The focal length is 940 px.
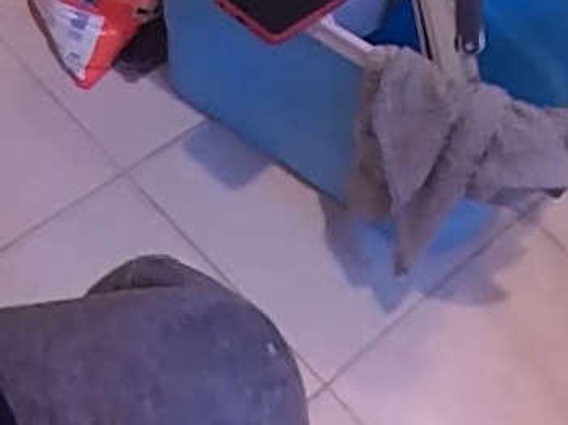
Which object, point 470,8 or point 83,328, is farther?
point 470,8

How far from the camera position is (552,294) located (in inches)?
39.99

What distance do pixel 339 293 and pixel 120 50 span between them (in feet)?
1.248

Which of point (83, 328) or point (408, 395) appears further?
point (408, 395)

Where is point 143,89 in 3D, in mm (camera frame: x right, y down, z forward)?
(-165, -144, 1084)

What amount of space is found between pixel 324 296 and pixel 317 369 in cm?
7.7

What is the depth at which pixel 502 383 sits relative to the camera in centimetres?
95.3

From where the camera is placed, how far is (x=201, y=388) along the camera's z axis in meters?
0.353

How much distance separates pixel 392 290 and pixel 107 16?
0.427 m

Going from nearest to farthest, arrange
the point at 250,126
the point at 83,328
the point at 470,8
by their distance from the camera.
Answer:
the point at 83,328
the point at 470,8
the point at 250,126

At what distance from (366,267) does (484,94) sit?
0.272 metres

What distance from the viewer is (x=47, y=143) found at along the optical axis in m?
1.077

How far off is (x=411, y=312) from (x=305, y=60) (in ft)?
0.917

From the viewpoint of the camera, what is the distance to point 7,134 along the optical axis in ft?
3.583

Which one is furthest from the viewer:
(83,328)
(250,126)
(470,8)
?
(250,126)

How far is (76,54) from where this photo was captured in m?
1.059

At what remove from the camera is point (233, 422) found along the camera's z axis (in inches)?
14.00

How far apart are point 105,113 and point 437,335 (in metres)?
0.443

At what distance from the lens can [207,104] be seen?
1068mm

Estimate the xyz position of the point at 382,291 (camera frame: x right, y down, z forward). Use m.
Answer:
(0.098, 0.079, 0.977)

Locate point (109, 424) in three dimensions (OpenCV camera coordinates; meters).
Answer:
(-0.065, 0.077, 0.349)

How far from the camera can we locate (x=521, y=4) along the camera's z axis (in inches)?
37.57
